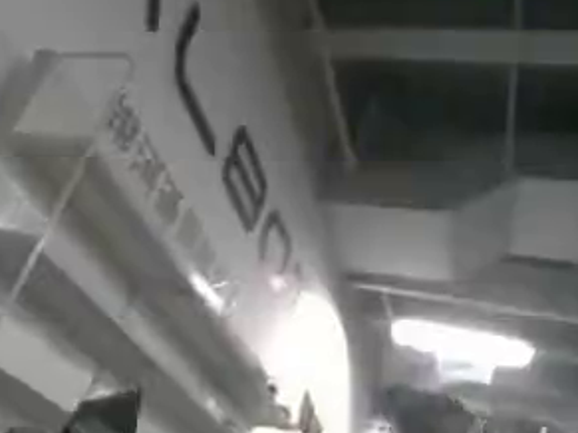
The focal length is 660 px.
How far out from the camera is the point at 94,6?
8.065 ft

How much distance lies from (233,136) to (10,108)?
1869 mm

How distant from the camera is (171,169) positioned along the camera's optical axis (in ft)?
10.445

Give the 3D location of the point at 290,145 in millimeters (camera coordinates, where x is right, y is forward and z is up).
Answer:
(2, 4767, 499)

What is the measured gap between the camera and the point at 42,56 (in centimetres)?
217.7

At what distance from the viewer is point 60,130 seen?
6.529 feet

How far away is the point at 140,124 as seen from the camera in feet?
9.353

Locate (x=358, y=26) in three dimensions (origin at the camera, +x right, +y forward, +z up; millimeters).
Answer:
(457, 4556, 1274)

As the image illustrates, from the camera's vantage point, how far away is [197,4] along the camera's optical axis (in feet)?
10.524

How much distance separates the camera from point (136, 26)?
2735 mm

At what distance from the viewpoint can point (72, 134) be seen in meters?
1.978

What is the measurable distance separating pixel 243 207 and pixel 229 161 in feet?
1.271

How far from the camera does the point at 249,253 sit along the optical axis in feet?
13.995

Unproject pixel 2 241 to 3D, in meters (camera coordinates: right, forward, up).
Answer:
(-0.787, 1.748, -0.068)
